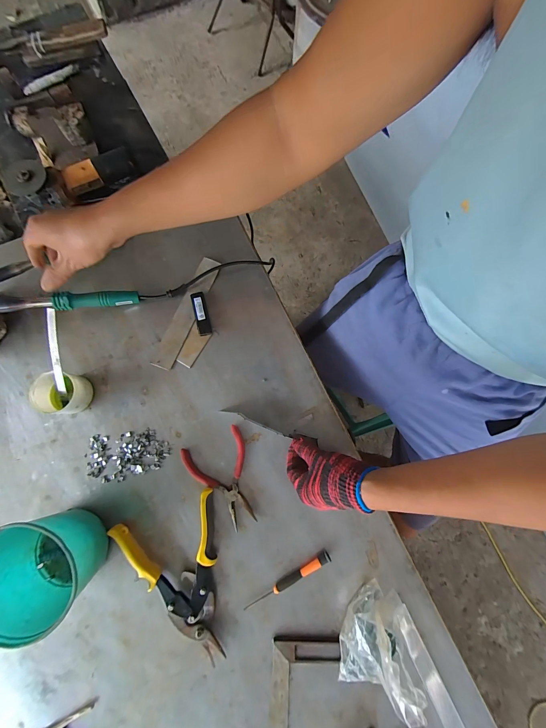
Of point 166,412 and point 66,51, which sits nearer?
point 166,412

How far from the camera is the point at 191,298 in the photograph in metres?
0.516

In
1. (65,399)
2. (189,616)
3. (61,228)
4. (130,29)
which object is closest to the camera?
(61,228)

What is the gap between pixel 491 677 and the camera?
103.3cm

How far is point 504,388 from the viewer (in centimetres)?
41.6

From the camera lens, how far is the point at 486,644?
1.047 meters

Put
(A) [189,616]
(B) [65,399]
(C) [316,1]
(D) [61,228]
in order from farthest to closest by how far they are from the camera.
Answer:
(C) [316,1]
(B) [65,399]
(A) [189,616]
(D) [61,228]

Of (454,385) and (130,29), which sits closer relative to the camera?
(454,385)

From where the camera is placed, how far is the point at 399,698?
1.168 feet

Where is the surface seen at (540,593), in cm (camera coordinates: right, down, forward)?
(103.6, 89.1, 111.2)

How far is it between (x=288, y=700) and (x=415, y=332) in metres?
0.560

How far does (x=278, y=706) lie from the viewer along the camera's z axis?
0.404 m

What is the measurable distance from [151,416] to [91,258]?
252 millimetres

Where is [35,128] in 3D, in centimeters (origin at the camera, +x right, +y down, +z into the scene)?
(-62.7, -62.1, 75.6)

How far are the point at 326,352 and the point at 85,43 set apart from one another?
1.082m

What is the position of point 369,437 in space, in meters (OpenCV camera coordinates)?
(0.418, 0.318, 1.239)

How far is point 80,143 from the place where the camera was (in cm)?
74.8

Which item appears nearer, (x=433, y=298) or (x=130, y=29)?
(x=433, y=298)

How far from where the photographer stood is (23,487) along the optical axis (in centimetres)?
45.5

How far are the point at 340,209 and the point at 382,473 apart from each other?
4.608 feet

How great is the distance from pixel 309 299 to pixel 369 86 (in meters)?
1.126

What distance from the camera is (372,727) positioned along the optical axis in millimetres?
407

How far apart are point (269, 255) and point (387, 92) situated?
123.3 centimetres
